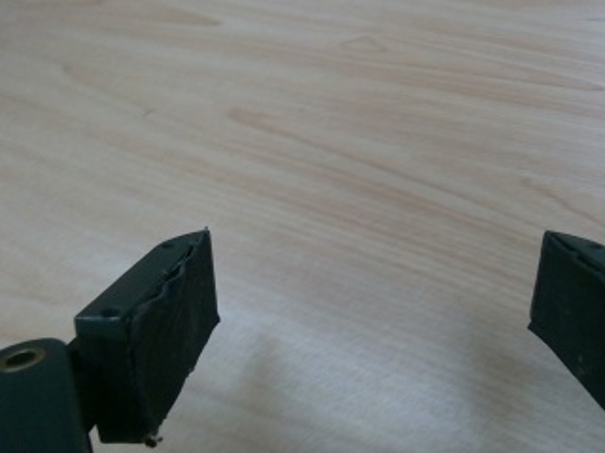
### How far is pixel column 581, row 246 from where the picture was taken? [centimeters] A rough figure will do.
8

### Checking: how far is pixel column 14, row 340 from my camera right now? [centimeters] A rough figure will do.
13

### Depth estimate for pixel column 157, row 108, please. [centimeters] A rough figure will do.
18

### Is the camera more than 6.2 cm away from pixel column 568, row 102? Answer yes or no.
yes

### From pixel column 405, row 412, how far is pixel column 568, row 102? [centimeters] A rough figure will do.
14

### Say the depth of pixel column 267, row 433. [centimeters] A rough figure will do.
11

### What distance separates pixel column 405, row 412 from the camera? [centimeters] A rough figure will do.
11

### Quick one: depth of pixel column 518, row 406? [centimeters] A rough figure will do.
10

